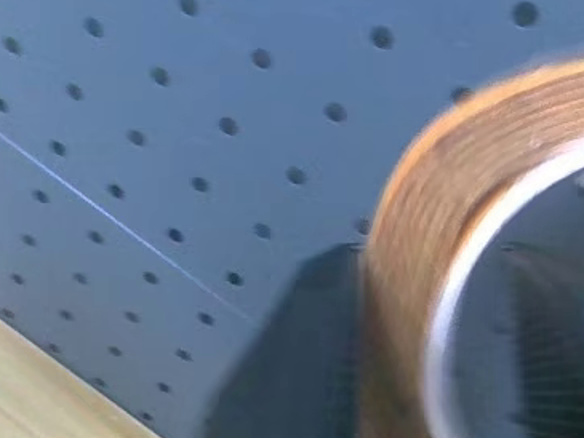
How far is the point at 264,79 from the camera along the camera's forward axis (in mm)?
168

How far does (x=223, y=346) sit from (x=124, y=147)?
7.7 centimetres

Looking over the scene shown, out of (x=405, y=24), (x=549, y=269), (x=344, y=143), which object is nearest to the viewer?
(x=549, y=269)

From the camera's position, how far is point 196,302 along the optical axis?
22.3cm

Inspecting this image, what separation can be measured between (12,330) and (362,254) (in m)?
0.230

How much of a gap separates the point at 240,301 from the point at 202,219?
31mm

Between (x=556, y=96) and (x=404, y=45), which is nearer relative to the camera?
(x=556, y=96)

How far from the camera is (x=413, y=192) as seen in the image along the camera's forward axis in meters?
0.093

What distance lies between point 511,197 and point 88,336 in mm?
207

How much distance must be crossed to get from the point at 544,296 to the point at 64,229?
0.191 metres

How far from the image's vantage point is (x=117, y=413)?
0.904ft

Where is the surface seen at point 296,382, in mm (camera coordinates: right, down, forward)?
(1, 17, 67)

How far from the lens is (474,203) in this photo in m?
0.092

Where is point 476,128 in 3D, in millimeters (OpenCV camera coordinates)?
(27, -13, 91)

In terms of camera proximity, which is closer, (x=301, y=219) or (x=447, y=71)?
(x=447, y=71)

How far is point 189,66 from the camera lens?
0.176m

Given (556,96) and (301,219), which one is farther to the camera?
(301,219)

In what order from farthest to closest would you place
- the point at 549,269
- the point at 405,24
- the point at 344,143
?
the point at 344,143, the point at 405,24, the point at 549,269

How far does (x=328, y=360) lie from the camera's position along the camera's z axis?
0.228ft

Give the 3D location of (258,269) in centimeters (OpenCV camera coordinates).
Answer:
(-1.0, 1.6, 20.3)

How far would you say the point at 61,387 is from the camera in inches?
10.82

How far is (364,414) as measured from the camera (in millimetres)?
97
